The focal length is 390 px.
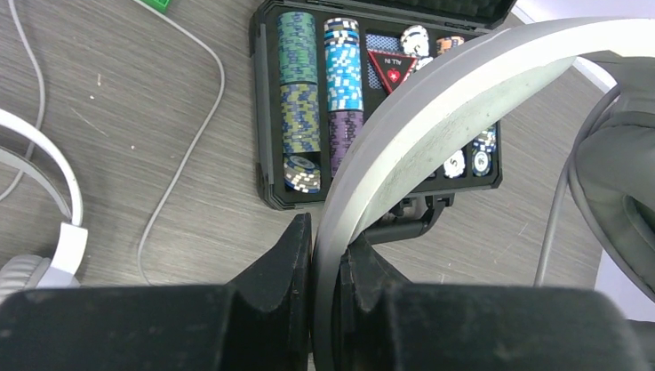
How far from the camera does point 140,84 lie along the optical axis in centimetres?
36.8

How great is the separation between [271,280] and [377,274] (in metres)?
0.024

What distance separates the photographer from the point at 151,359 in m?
0.030

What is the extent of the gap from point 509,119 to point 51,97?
598mm

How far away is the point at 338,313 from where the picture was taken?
104 mm

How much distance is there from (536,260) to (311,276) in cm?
64.6

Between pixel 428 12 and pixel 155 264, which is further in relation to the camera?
pixel 428 12

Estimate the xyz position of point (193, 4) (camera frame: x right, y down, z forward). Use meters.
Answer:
(-0.137, -0.184, 0.389)

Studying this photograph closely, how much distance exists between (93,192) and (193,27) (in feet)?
0.620

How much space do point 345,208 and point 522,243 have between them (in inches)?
24.09

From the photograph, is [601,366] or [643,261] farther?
[643,261]

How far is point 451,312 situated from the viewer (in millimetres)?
33

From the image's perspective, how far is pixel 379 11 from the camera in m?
0.433

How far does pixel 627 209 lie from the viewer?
14.9 centimetres

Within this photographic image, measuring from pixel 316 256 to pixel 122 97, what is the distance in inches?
13.09

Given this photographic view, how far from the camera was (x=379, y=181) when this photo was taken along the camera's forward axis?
103mm

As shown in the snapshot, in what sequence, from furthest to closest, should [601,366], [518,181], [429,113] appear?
1. [518,181]
2. [429,113]
3. [601,366]

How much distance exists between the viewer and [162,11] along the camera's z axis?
0.368 meters

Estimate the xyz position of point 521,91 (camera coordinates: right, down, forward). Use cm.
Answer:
(6.2, -3.0, 12.1)

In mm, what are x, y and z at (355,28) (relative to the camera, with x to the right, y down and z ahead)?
(29, -164, 397)

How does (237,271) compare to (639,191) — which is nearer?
(639,191)

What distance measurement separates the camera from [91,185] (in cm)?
35.1

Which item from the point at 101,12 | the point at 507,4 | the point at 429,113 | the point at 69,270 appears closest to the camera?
the point at 429,113
